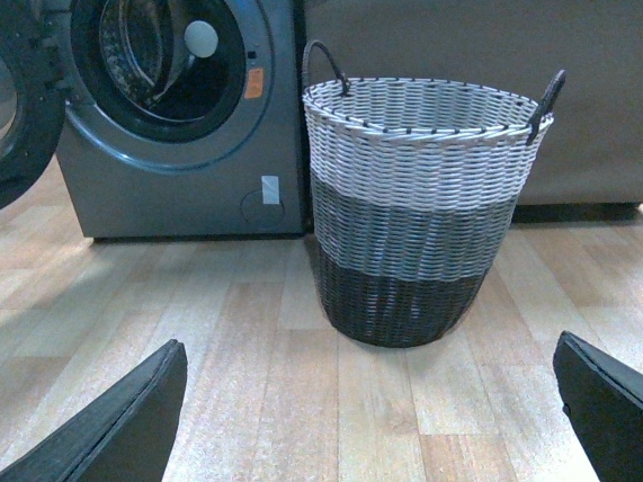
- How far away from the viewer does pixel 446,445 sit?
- 64.5 cm
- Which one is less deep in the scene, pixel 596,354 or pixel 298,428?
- pixel 596,354
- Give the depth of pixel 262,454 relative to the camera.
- 64.9 cm
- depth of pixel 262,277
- 103.6 cm
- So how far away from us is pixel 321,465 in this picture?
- 63.2 cm
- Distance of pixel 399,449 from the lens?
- 64.8 cm
